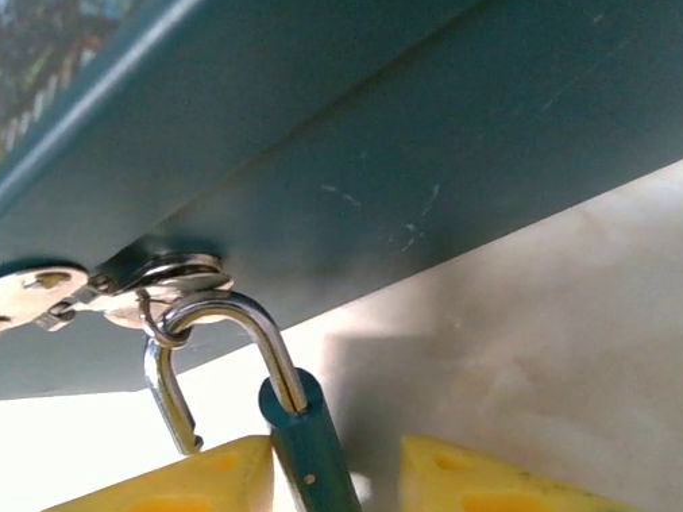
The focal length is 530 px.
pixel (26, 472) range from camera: 19.0 centimeters
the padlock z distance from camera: 8.6 centimeters
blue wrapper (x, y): blue wrapper not found
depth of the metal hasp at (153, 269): 7.2 centimeters
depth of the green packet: no green packet visible
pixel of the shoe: not found
